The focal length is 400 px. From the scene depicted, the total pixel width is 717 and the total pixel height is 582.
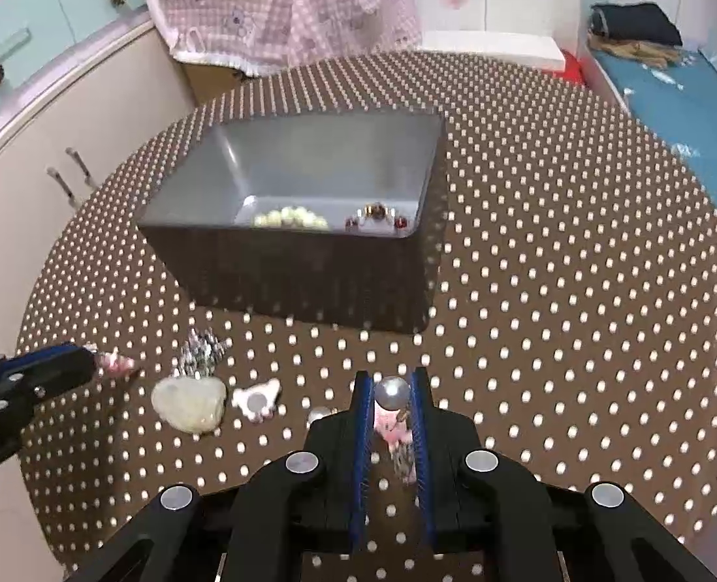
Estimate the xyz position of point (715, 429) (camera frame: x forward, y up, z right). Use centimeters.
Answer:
(12.7, -6.7, 16.8)

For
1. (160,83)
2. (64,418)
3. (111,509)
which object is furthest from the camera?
(160,83)

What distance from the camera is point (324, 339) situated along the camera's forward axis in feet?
0.667

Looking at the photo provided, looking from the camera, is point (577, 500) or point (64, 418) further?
point (64, 418)

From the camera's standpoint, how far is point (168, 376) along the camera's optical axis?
20.5 centimetres

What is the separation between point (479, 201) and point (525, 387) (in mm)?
127

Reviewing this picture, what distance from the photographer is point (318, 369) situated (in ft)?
0.635

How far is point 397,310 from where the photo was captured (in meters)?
0.181

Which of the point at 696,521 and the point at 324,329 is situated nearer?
the point at 696,521

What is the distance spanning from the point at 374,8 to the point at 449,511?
1288mm

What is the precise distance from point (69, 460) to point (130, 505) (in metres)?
0.060

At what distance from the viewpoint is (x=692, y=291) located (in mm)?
173

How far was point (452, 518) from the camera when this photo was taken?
0.067m

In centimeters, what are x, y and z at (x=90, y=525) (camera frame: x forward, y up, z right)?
(15.5, -12.6, -14.8)

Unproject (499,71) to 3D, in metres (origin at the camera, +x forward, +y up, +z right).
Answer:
(0.360, 0.231, 0.144)

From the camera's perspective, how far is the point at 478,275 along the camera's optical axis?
0.688 feet

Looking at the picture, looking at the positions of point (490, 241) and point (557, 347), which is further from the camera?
point (490, 241)

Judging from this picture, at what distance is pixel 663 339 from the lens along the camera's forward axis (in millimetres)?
162

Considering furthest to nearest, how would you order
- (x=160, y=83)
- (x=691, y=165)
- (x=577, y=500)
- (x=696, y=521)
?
(x=160, y=83) > (x=691, y=165) > (x=696, y=521) > (x=577, y=500)

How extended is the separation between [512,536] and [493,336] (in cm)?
13.9

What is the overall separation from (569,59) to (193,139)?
57.78 inches

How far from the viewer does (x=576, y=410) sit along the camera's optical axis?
155 mm

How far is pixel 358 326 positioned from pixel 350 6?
1067 mm
